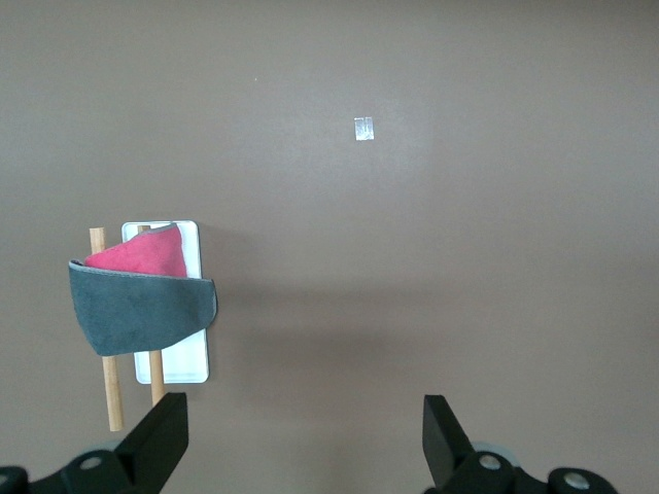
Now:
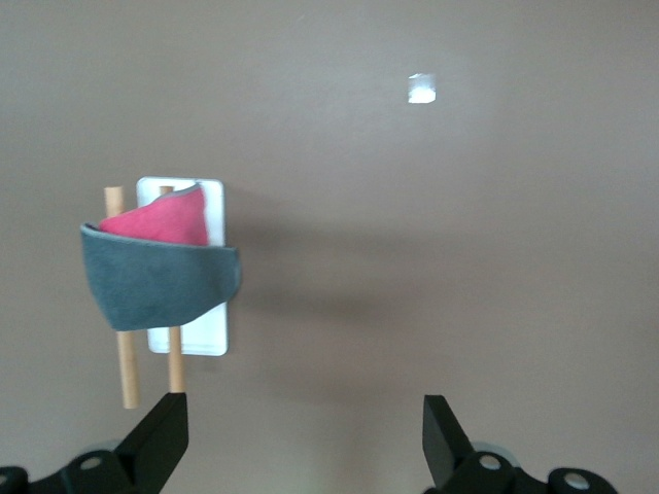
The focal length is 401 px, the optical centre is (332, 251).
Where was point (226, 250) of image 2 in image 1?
[201, 281]
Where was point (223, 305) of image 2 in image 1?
[202, 333]
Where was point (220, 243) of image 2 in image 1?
[197, 276]
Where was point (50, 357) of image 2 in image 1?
[42, 398]
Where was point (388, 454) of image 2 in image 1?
[370, 471]
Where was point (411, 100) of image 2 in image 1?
[356, 138]
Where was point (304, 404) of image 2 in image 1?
[285, 426]
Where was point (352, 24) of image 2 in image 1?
[300, 80]
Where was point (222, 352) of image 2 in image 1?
[204, 379]
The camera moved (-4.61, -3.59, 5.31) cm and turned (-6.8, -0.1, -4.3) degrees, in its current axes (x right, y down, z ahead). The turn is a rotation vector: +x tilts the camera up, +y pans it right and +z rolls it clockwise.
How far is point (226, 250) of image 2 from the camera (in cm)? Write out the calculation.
In image 1: (201, 281)
Lens distortion: small
Corrected for the turn = (201, 281) rotated by (6.8, 0.1, 4.3) degrees = (202, 224)
Parallax in y = 224 − 250 = -26 px
Pixels from centre = 224 − 251 = -27 px
Depth = (focal length × move down − pixels from centre × move ahead) / parallax = (401 × (-3.59) − (-27) × 5.31) / (-26) = (-1439.59 − (-143.37)) / (-26) = -1296.22 / (-26) = 49.9 cm
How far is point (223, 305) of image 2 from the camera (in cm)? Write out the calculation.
In image 1: (202, 333)
Lens distortion: small
Corrected for the turn = (202, 333) rotated by (6.8, 0.1, 4.3) degrees = (201, 275)
Parallax in y = 275 − 305 = -30 px
Pixels from centre = 275 − 251 = 24 px
Depth = (focal length × move down − pixels from centre × move ahead) / parallax = (401 × (-3.59) − 24 × 5.31) / (-30) = (-1439.59 − 127.44) / (-30) = -1567.03 / (-30) = 52.2 cm
